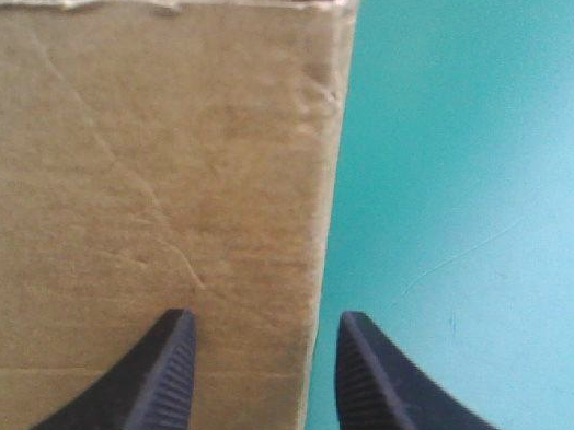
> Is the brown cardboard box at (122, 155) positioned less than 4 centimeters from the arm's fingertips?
No
